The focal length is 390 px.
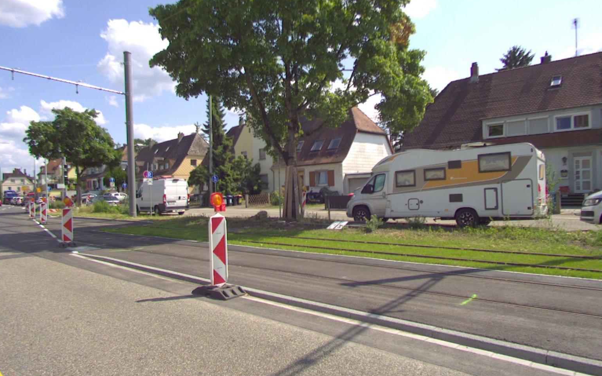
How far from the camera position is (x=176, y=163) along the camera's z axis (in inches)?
2173

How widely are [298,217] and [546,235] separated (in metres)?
9.08

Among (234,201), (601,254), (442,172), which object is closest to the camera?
(601,254)

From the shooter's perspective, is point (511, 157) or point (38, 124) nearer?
point (511, 157)

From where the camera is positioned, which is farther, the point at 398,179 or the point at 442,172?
the point at 398,179

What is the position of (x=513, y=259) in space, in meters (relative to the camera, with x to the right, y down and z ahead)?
(4.52, 1.48, 8.52)

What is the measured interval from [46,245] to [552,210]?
16.2 metres

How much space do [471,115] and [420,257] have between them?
22688mm

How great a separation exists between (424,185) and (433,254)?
539 cm

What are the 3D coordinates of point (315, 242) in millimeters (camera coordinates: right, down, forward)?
(439, 1638, 12153)

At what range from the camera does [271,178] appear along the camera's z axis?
39100mm

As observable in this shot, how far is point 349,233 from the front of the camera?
44.2 ft

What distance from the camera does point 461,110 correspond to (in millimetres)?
29476

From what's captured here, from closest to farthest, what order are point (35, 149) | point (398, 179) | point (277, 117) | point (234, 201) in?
1. point (398, 179)
2. point (277, 117)
3. point (234, 201)
4. point (35, 149)

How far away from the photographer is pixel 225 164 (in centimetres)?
3654

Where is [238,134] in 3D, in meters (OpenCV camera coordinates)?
(-7.78, -6.53, 48.50)

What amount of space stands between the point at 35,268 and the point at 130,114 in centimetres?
1673

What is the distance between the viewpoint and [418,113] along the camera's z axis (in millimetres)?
16604

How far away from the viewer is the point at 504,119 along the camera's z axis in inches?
1022

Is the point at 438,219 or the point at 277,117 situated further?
the point at 277,117

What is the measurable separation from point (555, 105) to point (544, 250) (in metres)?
20.0

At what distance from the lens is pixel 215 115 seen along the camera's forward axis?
36487mm

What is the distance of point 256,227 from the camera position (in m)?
16.4
